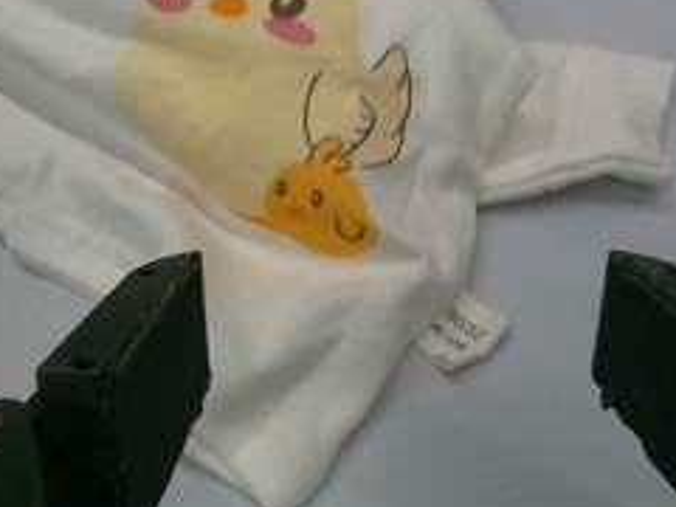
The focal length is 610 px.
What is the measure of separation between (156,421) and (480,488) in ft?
0.30

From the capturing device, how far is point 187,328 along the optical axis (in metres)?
0.09

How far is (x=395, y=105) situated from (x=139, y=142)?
0.266 feet

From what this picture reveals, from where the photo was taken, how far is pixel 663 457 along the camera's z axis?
0.271 ft

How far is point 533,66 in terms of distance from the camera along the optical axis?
19.2 cm

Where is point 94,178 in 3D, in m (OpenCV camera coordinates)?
(-0.076, -0.023, 0.193)

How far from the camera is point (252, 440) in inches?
6.03

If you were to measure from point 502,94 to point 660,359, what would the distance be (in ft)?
0.41

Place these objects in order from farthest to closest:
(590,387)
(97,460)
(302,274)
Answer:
1. (302,274)
2. (590,387)
3. (97,460)

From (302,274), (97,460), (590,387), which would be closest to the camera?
(97,460)

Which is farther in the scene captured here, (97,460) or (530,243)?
(530,243)

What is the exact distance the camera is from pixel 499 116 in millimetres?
190

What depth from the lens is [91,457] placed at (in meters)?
0.07

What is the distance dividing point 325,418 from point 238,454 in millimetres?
23

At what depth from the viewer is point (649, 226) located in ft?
0.58

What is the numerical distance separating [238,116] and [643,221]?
124mm

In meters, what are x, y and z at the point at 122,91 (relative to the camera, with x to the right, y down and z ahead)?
(-0.067, -0.051, 0.192)

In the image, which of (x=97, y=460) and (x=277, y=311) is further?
(x=277, y=311)

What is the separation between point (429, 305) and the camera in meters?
0.17

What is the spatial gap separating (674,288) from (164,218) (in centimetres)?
14.0

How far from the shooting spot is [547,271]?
0.17 m

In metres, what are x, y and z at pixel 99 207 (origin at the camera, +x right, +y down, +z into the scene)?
(-0.074, -0.014, 0.192)

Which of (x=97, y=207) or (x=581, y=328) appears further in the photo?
(x=97, y=207)
